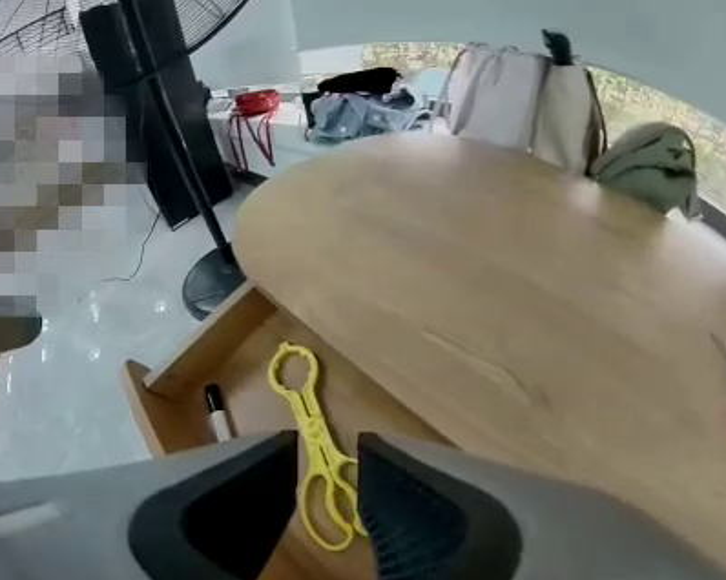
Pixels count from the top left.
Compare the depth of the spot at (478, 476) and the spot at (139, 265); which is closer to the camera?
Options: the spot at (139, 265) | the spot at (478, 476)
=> the spot at (478, 476)
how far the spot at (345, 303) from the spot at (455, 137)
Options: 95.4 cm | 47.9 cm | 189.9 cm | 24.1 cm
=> 47.9 cm
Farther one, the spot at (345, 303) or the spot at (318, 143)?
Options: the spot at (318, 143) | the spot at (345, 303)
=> the spot at (318, 143)
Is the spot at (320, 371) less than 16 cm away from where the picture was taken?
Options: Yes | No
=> No
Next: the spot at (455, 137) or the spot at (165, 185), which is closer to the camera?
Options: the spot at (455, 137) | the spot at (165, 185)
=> the spot at (455, 137)
